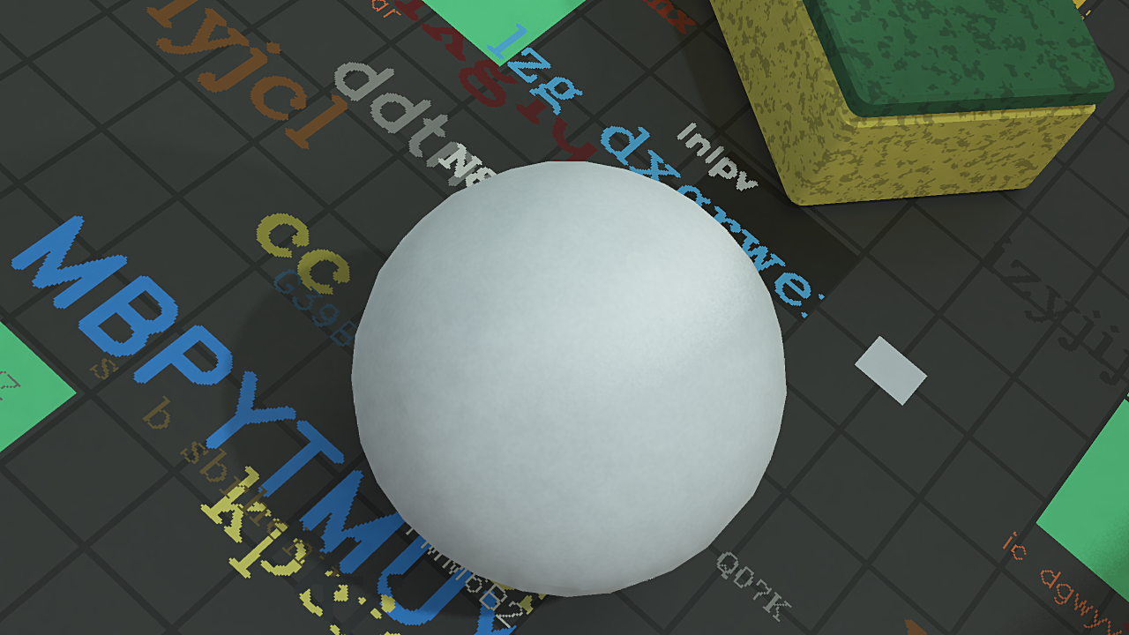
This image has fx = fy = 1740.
depth check: the ball seen at (569, 378) vs pixel (18, 436), which is farther -> pixel (18, 436)
Relative to the camera, is pixel (1037, 175) nearer than pixel (202, 607)? -> no
Give the depth of pixel (379, 8) relative to the camera. -> 13.5 inches
Taking 30 inches as the threshold, is pixel (774, 147) beyond it from the camera? -> no
Work out how far pixel (1037, 175) is from the ball seen at (569, 378). -> 6.4 inches
Not the pixel distance, the real one: how far is pixel (202, 607) from pixel (774, 147)? -> 5.8 inches
How far off is pixel (764, 27) from whoever took this picture? -> 13.6 inches
Estimate how far from the lens pixel (1005, 404) is. -> 13.2 inches
